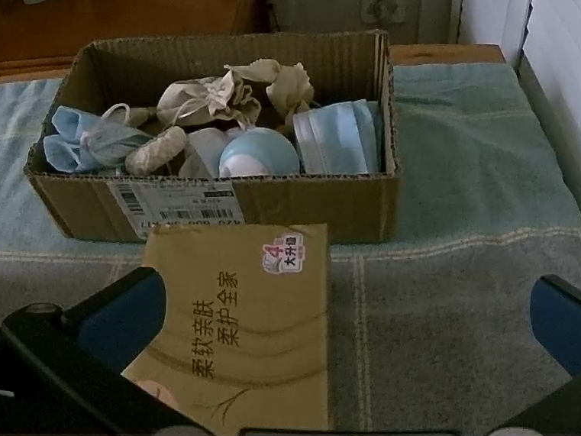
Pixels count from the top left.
Operator: Hey, in this wrist-cam shot, is the gold tissue pack down or up from the blue-white ball?
Robot: down
Operator: Which way in the image, up or down, should the robot move the open cardboard box at (217, 208) to put it at the gold tissue pack?
Robot: down
